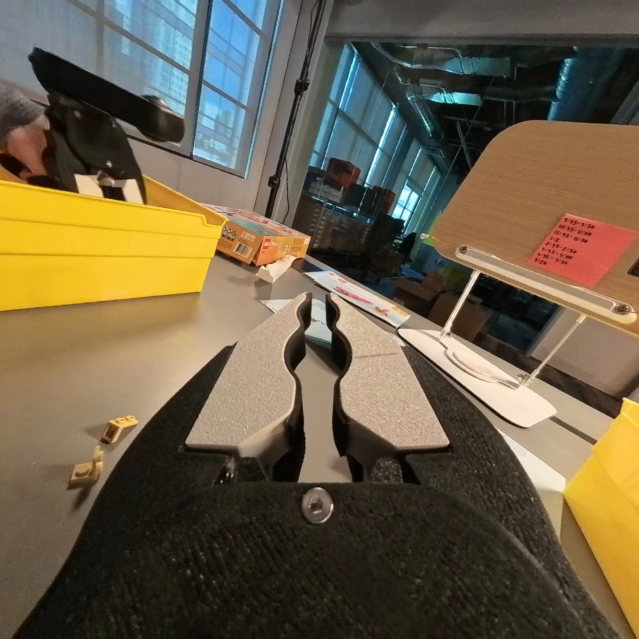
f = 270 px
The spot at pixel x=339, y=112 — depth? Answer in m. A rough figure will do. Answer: 4.1 m
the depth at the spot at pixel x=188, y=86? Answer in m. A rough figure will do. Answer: 2.6 m
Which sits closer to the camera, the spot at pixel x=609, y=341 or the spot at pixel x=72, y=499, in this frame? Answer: The spot at pixel x=72, y=499
